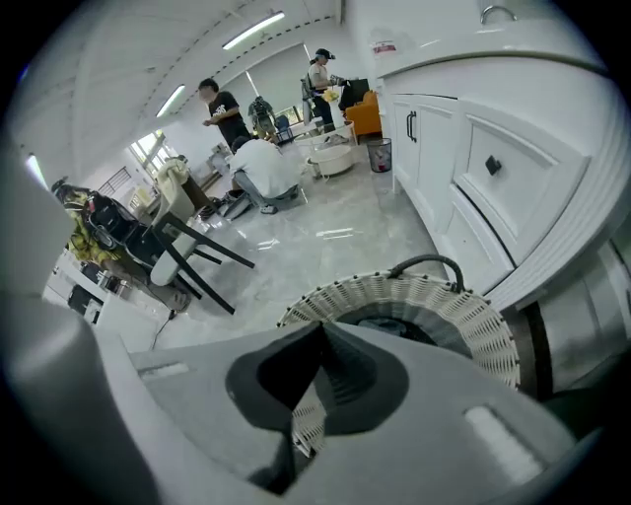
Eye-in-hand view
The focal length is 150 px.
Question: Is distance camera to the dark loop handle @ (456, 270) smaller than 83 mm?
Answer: No

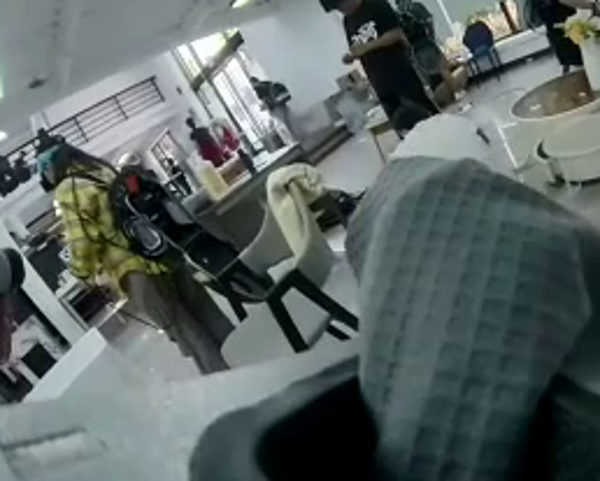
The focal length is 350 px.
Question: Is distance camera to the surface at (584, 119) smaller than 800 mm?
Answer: No

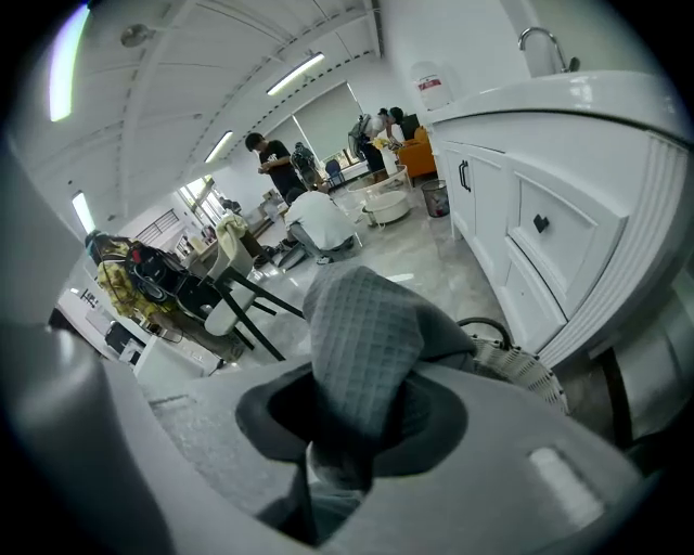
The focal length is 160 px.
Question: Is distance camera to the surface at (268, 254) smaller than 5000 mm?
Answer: Yes

